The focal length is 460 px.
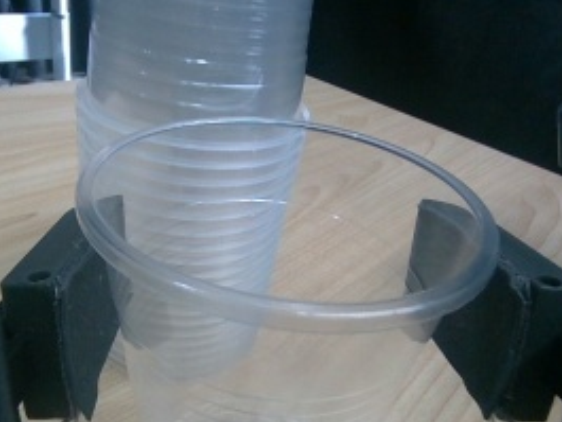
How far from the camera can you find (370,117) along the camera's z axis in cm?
47.0

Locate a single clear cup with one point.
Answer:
[276,408]

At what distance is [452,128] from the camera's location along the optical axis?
4.166 feet

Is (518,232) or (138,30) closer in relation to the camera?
(138,30)

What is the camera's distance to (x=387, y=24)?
1.30 metres

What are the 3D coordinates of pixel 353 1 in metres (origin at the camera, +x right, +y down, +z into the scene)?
(0.199, -0.592, 1.331)

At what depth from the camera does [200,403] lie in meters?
0.07

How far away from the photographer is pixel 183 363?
0.230ft

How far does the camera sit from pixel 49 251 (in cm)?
7.4

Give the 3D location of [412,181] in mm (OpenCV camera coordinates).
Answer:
(28, -6, 103)

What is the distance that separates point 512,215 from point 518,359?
296mm

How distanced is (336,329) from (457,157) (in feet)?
1.28

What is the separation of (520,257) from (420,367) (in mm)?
128

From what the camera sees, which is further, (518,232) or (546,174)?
(546,174)

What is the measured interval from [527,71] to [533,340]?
124.5 cm

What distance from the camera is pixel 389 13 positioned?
50.54 inches

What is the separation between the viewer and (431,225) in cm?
9.7

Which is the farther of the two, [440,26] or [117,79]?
[440,26]
